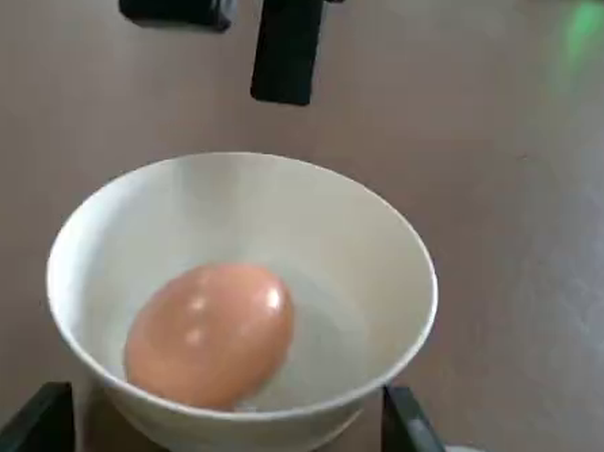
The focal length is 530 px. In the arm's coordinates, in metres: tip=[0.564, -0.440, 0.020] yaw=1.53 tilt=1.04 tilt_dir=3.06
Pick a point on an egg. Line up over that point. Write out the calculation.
Egg: at (211, 334)
Spot straight below the gripper: (230, 394)
Offset right in the image ≈ -0.007 m
Offset up in the image ≈ 0.015 m
Image right, in the arm's axes = (cos(yaw), sin(yaw)) = (cos(1.53), sin(1.53)) = (0.041, 0.999)
Image up, in the arm's axes = (-sin(yaw), cos(yaw)) = (-0.999, 0.041)
Move = offset right × image right + offset up × image up = -0.007 × (0.041, 0.999) + 0.015 × (-0.999, 0.041) = (-0.015, -0.006) m
Target = tip + move = (0.564, -0.440) + (-0.015, -0.006) = (0.549, -0.446) m
Distance to move = √((-0.015)² + (-0.006)²) = 0.016 m
Lined up before moving (within 0.02 m)? 0.016 < 0.02, so yes
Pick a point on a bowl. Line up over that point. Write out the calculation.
Bowl: at (344, 282)
Spot straight below the gripper: (230, 394)
Offset right in the image ≈ 0.042 m
Offset up in the image ≈ 0.054 m
Image right, in the arm's axes = (cos(yaw), sin(yaw)) = (cos(1.53), sin(1.53)) = (0.041, 0.999)
Image up, in the arm's axes = (-sin(yaw), cos(yaw)) = (-0.999, 0.041)
Move = offset right × image right + offset up × image up = 0.042 × (0.041, 0.999) + 0.054 × (-0.999, 0.041) = (-0.052, 0.044) m
Target = tip + move = (0.564, -0.440) + (-0.052, 0.044) = (0.512, -0.396) m
Distance to move = √((-0.052)² + 0.044²) = 0.068 m
Lined up before moving (within 0.02 m)? 0.068 ≥ 0.02, so no
